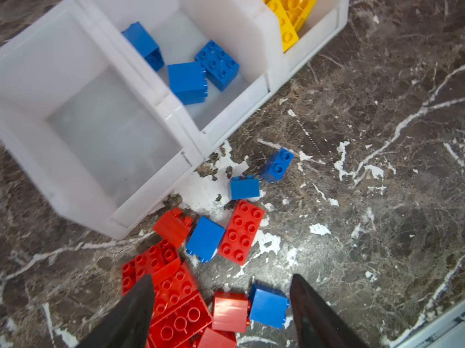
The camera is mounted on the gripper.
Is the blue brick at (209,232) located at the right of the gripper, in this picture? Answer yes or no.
No

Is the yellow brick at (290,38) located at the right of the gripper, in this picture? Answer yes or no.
Yes

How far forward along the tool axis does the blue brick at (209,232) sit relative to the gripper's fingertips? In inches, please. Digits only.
4.2

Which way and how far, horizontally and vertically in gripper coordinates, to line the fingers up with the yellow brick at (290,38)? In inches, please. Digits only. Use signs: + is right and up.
3.0, 4.6

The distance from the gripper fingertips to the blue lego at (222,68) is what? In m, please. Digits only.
0.220

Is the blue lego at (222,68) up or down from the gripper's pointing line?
up

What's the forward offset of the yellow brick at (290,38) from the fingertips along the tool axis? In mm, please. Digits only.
193

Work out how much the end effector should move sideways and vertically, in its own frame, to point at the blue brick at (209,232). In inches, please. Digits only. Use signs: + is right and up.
-0.6, -2.7

